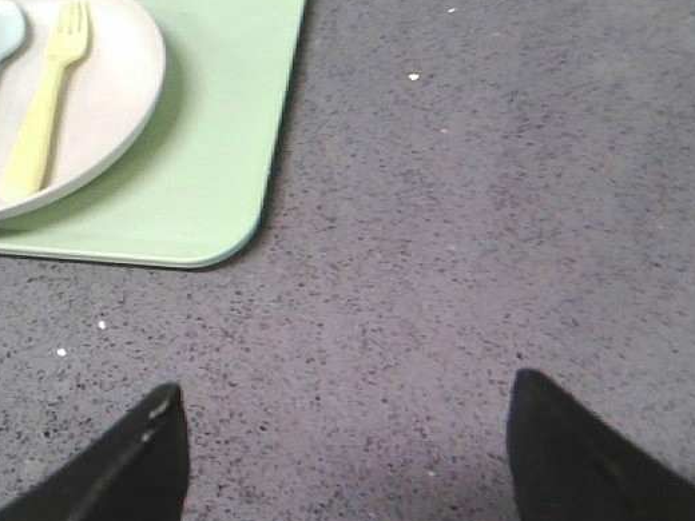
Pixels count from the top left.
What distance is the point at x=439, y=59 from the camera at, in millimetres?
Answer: 414 millimetres.
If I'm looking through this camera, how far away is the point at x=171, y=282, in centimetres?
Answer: 33.2 centimetres.
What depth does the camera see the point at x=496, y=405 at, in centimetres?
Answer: 29.4 centimetres.
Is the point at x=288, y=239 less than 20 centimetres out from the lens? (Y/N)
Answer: N.
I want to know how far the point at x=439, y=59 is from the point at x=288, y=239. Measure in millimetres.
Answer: 162 millimetres.
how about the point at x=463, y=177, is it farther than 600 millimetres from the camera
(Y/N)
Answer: N.
